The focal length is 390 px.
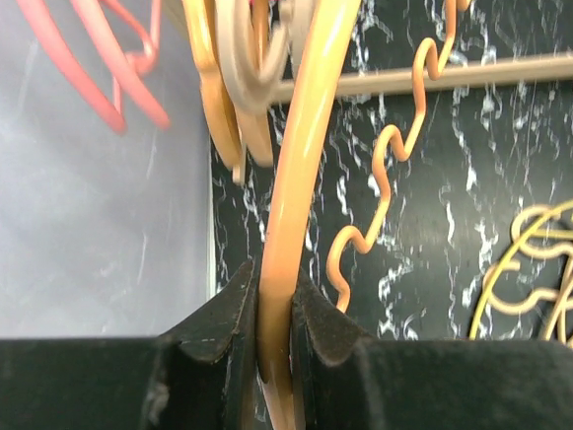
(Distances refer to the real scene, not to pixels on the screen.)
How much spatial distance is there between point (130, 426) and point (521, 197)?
58.8 centimetres

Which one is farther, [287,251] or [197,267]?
[197,267]

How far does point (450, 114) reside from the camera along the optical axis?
21.94 inches

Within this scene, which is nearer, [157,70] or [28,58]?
[28,58]

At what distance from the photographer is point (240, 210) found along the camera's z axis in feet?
1.991

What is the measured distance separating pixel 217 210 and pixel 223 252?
0.069m

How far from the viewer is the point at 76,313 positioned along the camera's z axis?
0.363m

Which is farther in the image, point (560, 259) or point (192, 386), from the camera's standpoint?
point (560, 259)

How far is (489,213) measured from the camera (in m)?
0.524

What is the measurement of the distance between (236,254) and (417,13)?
46.4 cm

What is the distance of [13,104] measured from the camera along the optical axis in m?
0.305

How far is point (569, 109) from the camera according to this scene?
52.2cm

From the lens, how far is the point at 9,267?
0.296 meters

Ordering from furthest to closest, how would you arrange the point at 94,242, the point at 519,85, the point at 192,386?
1. the point at 519,85
2. the point at 94,242
3. the point at 192,386

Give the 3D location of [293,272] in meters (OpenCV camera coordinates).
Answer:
(0.002, 0.016, 0.107)

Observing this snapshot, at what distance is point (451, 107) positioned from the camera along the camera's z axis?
0.559 m

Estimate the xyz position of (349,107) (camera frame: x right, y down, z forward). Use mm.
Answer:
(96, -163, 594)

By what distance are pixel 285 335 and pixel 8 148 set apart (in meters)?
0.324

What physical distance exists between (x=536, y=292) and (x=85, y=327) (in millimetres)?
529

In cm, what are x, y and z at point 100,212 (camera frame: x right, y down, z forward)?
(-19.7, -0.3, 40.3)

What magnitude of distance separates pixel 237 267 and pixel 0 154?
0.357 m

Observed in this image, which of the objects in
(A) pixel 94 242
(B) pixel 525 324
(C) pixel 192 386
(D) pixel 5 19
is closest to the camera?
(C) pixel 192 386

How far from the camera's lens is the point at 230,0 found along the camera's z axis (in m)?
0.153
